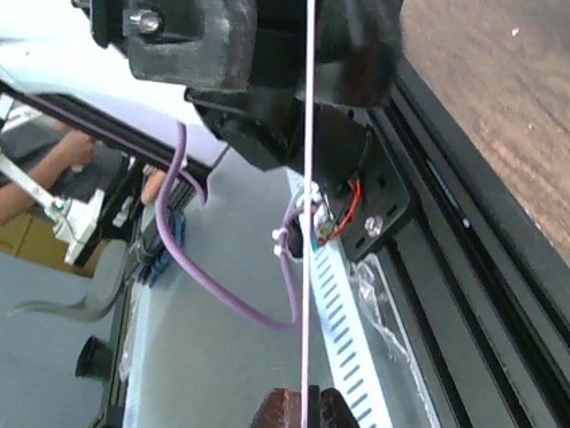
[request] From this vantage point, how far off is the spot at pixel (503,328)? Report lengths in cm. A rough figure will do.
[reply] 27
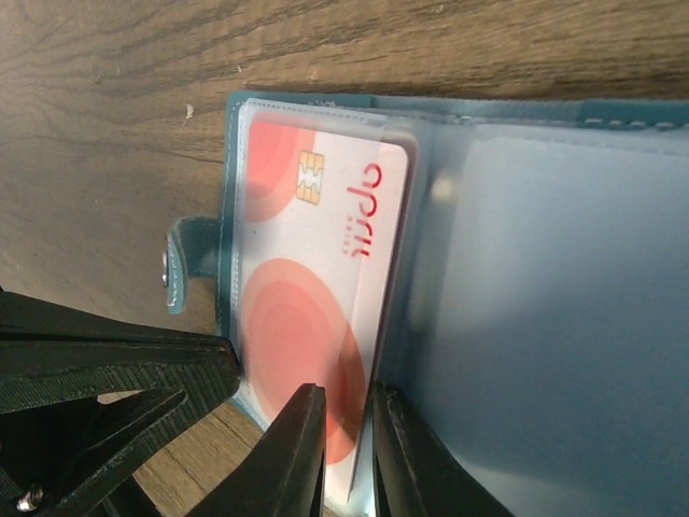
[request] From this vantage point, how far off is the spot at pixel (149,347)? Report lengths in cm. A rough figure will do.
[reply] 12
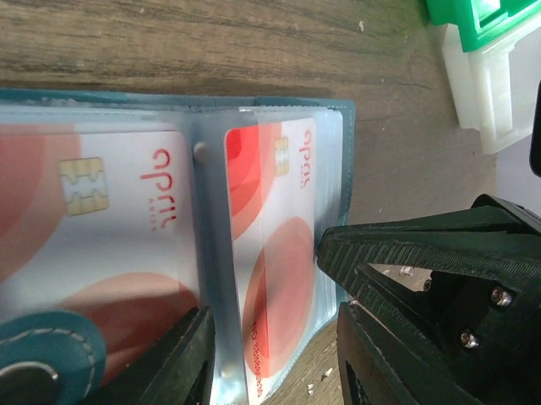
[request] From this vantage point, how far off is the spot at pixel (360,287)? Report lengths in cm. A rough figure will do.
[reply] 13
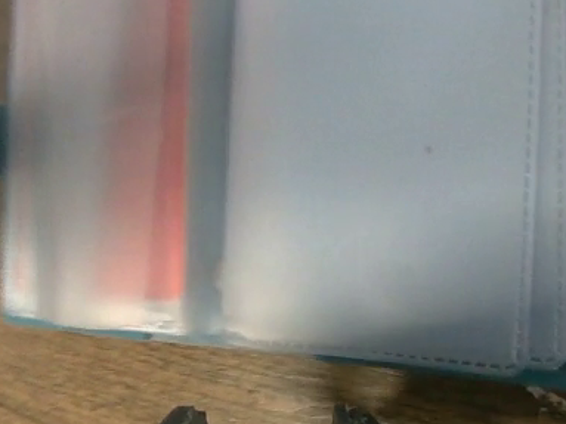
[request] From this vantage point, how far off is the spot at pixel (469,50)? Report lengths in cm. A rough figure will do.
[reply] 9
